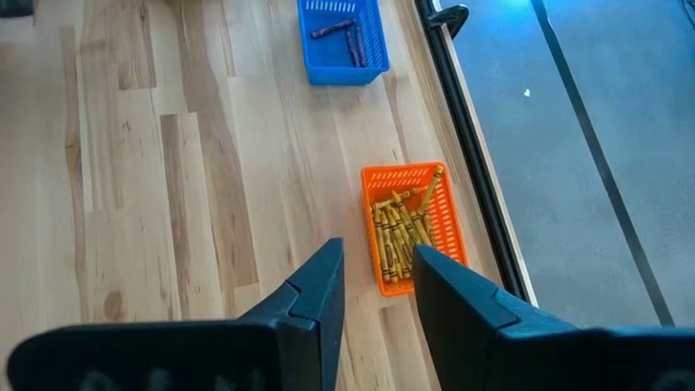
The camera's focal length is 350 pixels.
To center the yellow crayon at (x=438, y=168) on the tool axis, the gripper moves 97 mm right and 68 mm down.
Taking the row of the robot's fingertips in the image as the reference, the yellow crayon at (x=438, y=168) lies above it.
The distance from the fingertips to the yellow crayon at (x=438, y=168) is 353 mm.
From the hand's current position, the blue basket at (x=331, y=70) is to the left.
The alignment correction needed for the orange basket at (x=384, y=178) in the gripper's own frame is 30 mm right and 79 mm down.
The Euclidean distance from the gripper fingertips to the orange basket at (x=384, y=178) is 339 mm.
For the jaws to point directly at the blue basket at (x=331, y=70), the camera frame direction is up.
